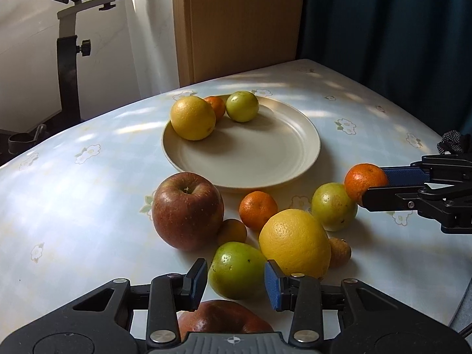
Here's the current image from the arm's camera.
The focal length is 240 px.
How much jaw opening does the red apple at (x=187, y=210) require in inches? Digits only.
Answer:
2.4
hey which is further back, the pale floral cloth at (x=60, y=198) or the small brown fruit at (x=339, y=252)
Answer:
pale floral cloth
Which would the camera see as farther away: the green fruit at (x=242, y=106) or the large yellow citrus at (x=294, y=242)?
Answer:
green fruit
Depth comparison between the red apple at (x=187, y=210) and the cream plate at (x=265, y=156): which is farther?
Answer:
cream plate
